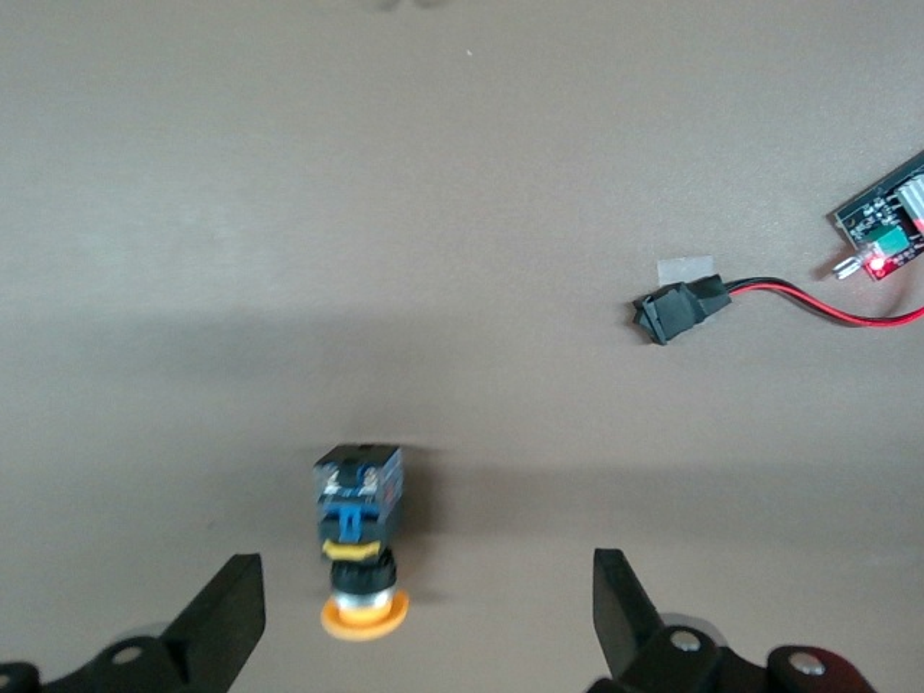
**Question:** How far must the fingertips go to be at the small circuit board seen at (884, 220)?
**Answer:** Roughly 22.8cm

